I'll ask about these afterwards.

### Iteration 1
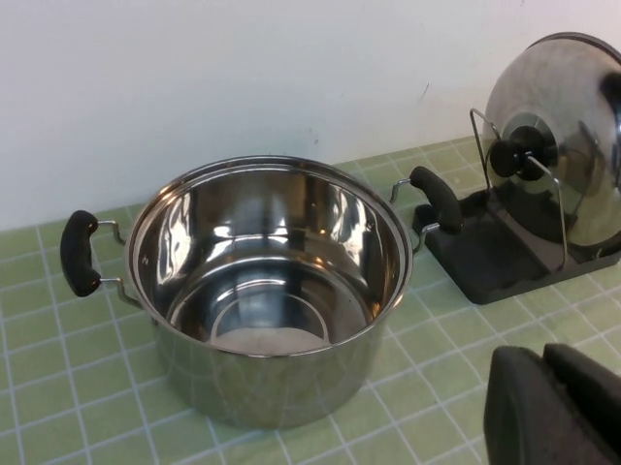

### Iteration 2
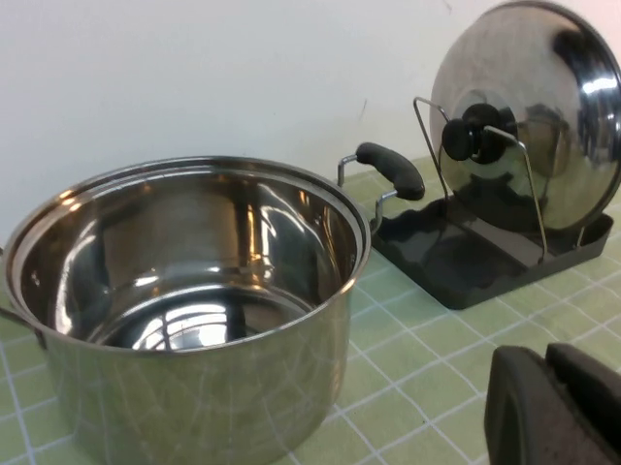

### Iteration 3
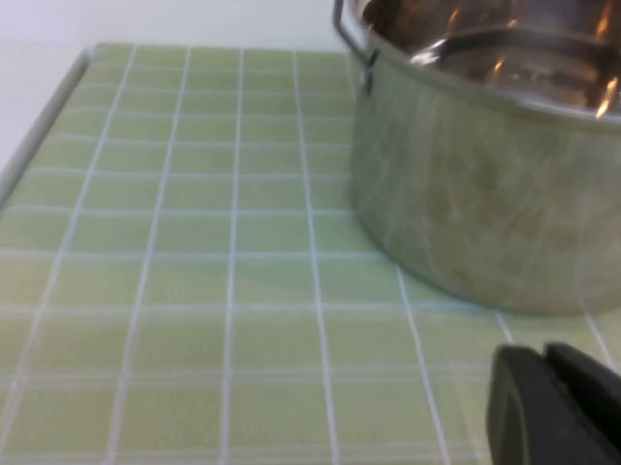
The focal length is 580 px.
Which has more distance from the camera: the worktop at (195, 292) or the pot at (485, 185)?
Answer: the worktop
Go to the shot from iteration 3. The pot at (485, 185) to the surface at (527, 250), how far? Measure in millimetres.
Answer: 43 mm
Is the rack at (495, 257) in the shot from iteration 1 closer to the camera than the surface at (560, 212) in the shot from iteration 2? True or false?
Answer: false
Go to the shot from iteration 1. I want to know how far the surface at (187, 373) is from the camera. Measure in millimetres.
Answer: 458 mm
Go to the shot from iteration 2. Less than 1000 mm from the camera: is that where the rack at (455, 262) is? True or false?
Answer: true
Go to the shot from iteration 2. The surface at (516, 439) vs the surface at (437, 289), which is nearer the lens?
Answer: the surface at (516, 439)
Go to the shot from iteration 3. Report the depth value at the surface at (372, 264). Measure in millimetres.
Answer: 349 mm
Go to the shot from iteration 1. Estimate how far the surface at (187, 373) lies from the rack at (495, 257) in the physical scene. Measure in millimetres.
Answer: 391 mm
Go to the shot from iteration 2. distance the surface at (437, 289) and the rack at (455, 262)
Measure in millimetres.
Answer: 72 mm
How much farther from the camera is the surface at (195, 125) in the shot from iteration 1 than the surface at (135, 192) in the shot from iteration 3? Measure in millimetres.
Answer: 275 mm
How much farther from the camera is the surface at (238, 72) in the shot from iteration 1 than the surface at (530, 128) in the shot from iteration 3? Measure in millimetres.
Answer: 403 mm
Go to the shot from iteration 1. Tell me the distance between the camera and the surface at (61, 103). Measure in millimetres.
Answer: 584 mm
